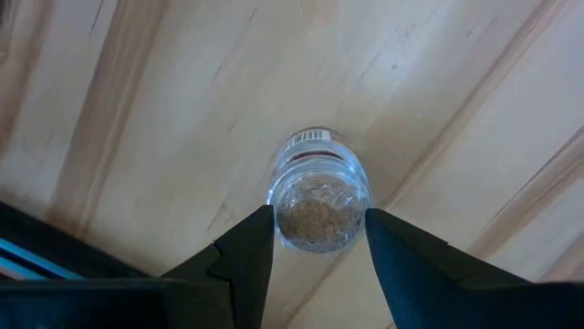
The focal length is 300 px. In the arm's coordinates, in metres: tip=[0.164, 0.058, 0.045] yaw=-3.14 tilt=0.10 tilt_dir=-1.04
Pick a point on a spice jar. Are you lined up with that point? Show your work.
Spice jar: at (319, 195)
Spot straight below the gripper: (322, 218)
Error right in the picture ~ -0.001 m
Error up in the picture ~ 0.012 m
Picture right, in the arm's axes = (cos(yaw), sin(yaw)) = (cos(-3.14), sin(-3.14)) = (-1.000, -0.002)
Picture up, in the arm's axes = (-sin(yaw), cos(yaw)) = (0.002, -1.000)
Move = error right * picture right + error up * picture up = -0.001 * (-1.000, -0.002) + 0.012 * (0.002, -1.000) = (0.001, -0.012) m
Goal = tip + move = (0.164, 0.058) + (0.001, -0.012) = (0.165, 0.046) m
Distance to move = sqrt(0.001**2 + (-0.012)**2) = 0.012 m
Lined up (within 0.02 m)? 0.012 < 0.02, so yes
